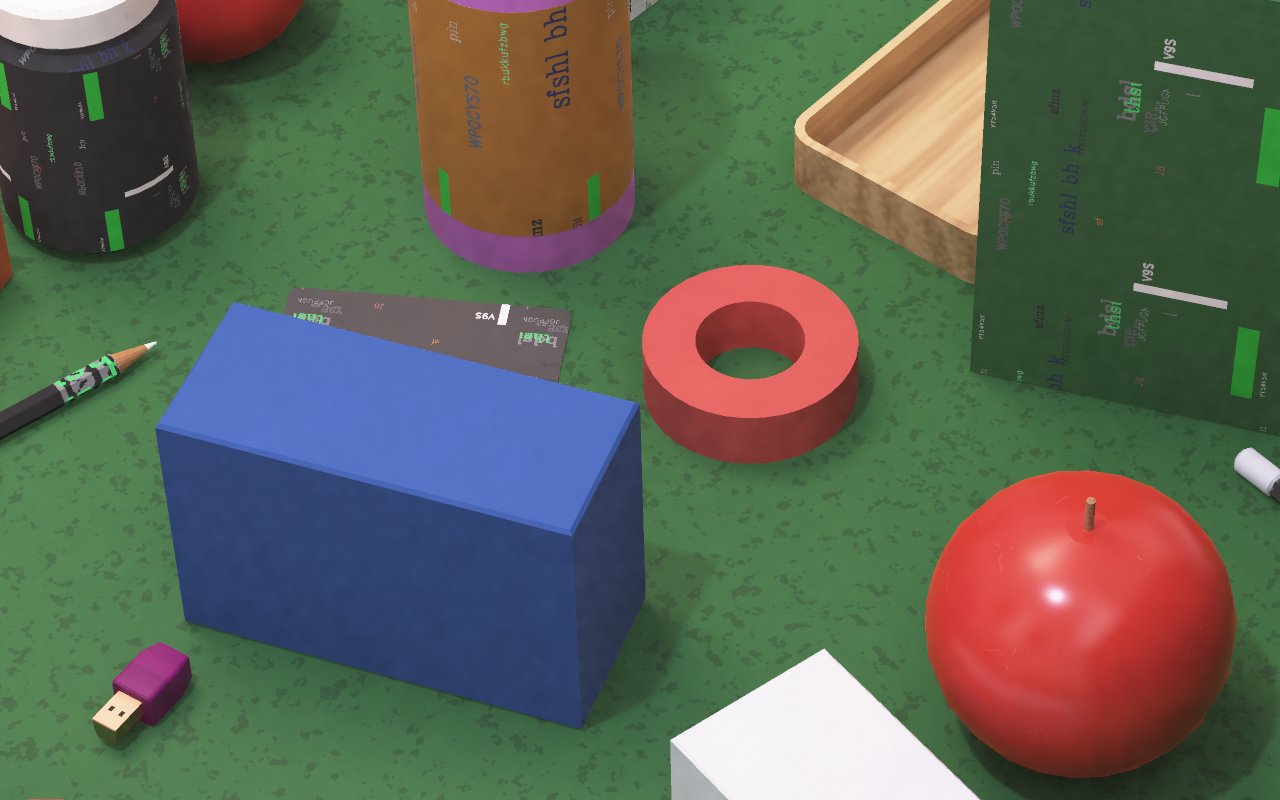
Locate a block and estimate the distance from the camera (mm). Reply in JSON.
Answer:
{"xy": [406, 512], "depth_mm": 1050}

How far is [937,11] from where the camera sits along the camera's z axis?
126.3cm

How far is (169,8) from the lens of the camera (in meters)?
1.18

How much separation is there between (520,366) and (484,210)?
0.05 metres

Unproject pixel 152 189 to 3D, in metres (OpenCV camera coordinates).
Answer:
(-0.146, -0.063, 1.207)

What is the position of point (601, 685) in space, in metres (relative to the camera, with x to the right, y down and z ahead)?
(-0.011, 0.078, 1.097)

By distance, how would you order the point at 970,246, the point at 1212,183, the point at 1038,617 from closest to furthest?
1. the point at 1038,617
2. the point at 1212,183
3. the point at 970,246

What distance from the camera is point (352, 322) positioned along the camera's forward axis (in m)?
1.20

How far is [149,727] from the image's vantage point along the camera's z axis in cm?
109.3

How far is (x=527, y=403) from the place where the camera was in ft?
3.49

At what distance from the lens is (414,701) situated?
3.601 feet

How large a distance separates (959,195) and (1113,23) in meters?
0.17

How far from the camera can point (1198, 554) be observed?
41.01 inches

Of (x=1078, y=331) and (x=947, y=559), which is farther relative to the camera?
(x=1078, y=331)

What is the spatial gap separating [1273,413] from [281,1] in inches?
13.27

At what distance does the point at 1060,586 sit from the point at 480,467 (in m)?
0.15

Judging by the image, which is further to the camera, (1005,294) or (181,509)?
(1005,294)

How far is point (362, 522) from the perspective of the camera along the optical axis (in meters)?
1.06
